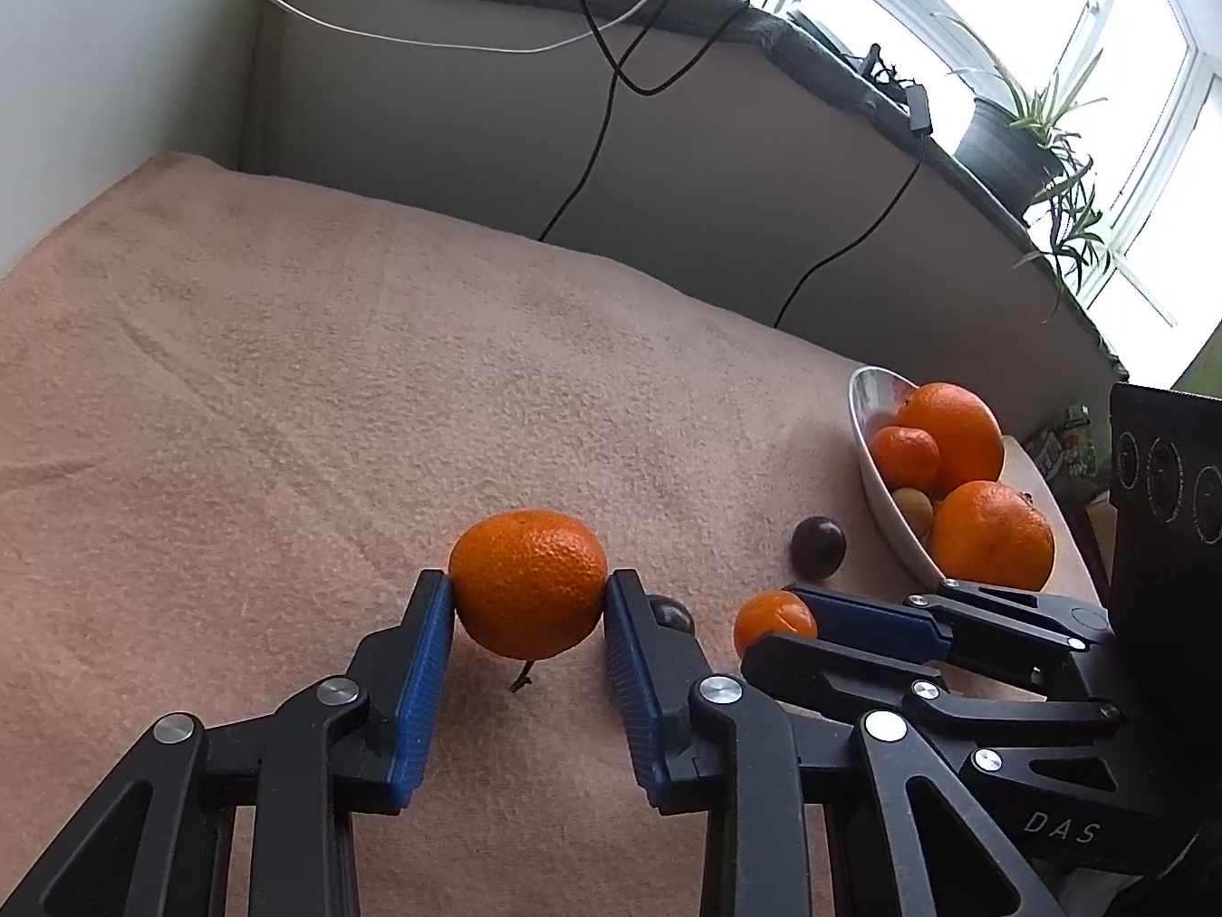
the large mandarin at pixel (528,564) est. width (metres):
0.036
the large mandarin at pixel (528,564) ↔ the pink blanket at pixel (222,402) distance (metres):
0.114
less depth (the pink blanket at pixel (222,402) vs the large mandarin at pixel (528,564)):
large mandarin
